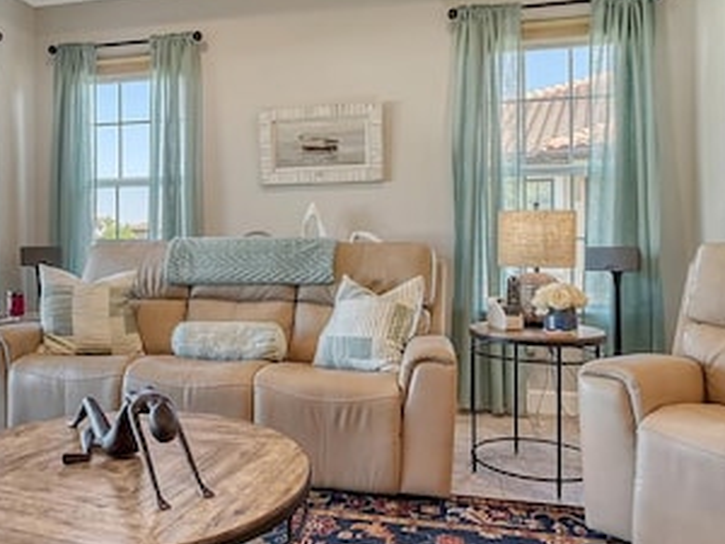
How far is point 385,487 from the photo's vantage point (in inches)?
99.5

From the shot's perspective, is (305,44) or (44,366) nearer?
(44,366)

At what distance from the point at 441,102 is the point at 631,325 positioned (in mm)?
1607

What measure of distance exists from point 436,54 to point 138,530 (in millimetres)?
3318

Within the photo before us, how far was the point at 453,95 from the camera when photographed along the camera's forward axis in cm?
386

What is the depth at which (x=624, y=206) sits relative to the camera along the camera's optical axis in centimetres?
373

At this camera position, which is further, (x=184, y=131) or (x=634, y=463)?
(x=184, y=131)

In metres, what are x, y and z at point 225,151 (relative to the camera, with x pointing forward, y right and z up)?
(4.12, -0.89, 0.78)

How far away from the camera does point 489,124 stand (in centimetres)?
380

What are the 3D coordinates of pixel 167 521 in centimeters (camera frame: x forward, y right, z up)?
(128, -39, -49)

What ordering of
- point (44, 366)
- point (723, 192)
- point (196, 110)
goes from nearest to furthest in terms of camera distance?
point (44, 366)
point (723, 192)
point (196, 110)

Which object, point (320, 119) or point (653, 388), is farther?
point (320, 119)

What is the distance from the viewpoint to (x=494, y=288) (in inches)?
151

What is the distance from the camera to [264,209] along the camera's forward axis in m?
4.09

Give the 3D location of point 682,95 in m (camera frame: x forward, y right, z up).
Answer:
(3.75, 1.67, 0.95)

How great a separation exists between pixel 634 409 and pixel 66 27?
4.10 metres

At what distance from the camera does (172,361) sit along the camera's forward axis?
9.31 ft

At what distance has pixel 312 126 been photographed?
3996mm

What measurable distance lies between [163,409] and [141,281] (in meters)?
2.01

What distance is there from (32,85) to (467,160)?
294 centimetres

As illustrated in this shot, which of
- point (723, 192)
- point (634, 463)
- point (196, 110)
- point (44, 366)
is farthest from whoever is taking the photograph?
point (196, 110)

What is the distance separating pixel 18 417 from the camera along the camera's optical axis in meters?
2.80

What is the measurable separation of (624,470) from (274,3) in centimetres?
324
